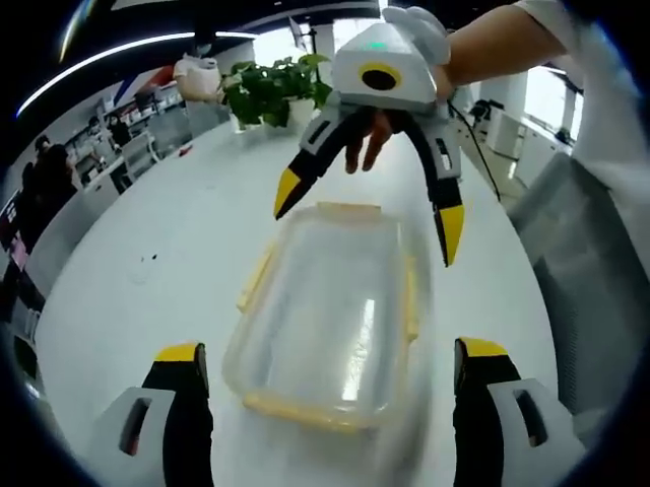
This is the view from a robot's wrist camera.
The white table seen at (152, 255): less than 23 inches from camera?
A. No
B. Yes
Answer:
B.
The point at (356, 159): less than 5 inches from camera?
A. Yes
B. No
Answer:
B.
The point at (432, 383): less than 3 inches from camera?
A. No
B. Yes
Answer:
A.
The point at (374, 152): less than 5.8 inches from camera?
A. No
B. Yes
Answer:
A.
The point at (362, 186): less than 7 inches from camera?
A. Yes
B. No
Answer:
B.
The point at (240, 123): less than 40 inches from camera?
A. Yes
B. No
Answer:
A.
